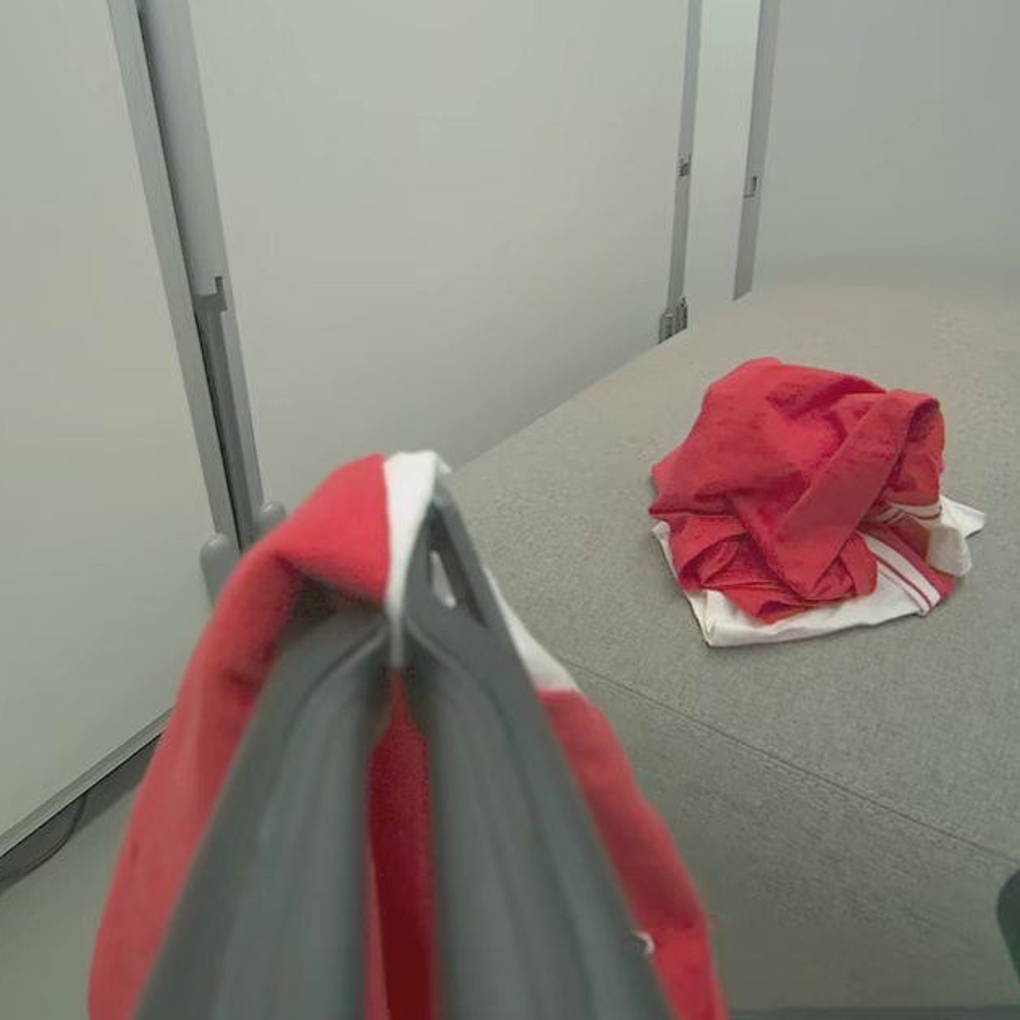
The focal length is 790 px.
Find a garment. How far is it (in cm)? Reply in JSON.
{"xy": [813, 534], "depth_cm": 45.5}
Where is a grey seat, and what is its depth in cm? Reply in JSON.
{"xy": [872, 760], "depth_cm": 38.7}
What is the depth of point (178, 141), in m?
0.70
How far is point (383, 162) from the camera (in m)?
0.90
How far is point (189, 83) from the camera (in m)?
0.70
